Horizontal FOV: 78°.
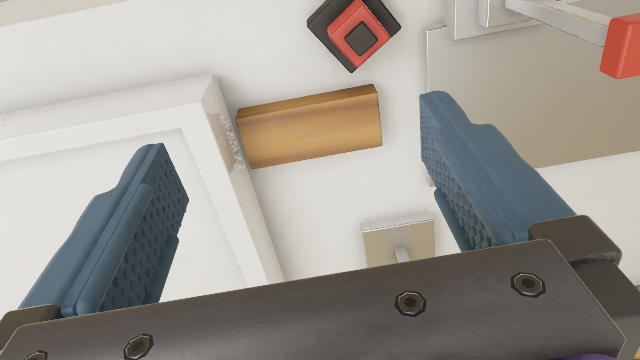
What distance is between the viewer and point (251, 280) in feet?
1.467

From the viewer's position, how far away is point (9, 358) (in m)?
0.065

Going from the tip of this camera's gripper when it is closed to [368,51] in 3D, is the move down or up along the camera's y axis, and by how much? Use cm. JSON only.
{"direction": "up", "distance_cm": 9.3}

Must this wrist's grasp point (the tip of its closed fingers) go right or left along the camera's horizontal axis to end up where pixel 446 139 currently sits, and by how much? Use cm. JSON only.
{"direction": "right", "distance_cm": 4.6}

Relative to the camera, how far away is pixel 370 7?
1.100 feet

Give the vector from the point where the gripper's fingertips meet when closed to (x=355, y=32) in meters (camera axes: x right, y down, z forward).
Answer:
(0.036, -0.103, 0.153)

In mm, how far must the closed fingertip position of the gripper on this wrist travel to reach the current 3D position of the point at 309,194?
319

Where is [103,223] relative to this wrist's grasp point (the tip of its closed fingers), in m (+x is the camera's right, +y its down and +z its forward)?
(-0.051, 0.024, -0.044)

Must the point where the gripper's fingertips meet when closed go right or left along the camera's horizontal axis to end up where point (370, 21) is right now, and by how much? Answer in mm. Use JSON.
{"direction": "right", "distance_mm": 49}

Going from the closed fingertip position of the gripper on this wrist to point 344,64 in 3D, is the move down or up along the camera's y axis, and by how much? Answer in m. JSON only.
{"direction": "up", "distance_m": 0.094}

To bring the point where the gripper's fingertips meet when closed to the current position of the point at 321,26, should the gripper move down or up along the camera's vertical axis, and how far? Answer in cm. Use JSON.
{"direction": "up", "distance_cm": 12.1}

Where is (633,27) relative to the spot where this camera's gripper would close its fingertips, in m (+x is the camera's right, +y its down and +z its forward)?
(0.156, -0.060, 0.033)

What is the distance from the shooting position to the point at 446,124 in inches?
4.79

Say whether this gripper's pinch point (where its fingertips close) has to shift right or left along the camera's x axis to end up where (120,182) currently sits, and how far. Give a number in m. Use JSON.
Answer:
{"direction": "left", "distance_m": 0.055}

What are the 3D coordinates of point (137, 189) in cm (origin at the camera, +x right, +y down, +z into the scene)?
(-5.7, 0.3, 12.3)

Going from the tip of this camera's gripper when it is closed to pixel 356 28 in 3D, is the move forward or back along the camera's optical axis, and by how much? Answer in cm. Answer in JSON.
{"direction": "forward", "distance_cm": 15.2}

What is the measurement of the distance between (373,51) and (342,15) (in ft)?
0.128

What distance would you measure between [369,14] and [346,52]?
1.32 inches

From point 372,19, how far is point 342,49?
1.27 inches

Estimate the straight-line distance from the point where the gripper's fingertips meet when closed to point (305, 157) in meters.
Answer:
0.258
